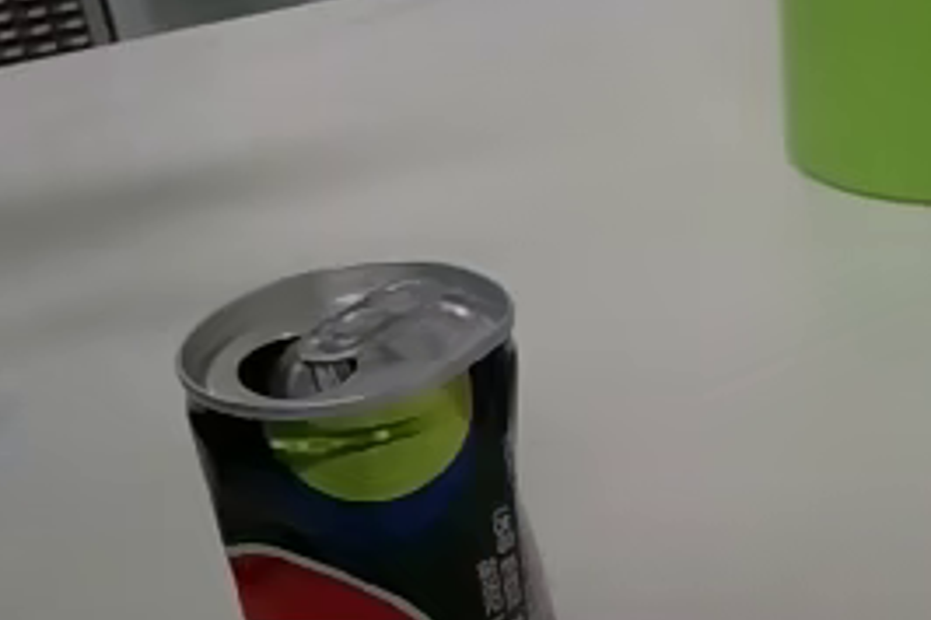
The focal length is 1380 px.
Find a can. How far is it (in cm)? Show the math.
Pixel: (390, 586)
Edge pixels: (238, 609), (535, 560)
Size in pixels = √((535 − 238)² + (609 − 560)²) = 301 px
Real size ≈ 4.8 cm
Depth = focal length × real size / size in pixels = 1380 × 4.8 / 301 = 22.0 cm
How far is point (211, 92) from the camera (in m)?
0.75
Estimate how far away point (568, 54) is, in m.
0.75
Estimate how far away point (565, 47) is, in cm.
76.6
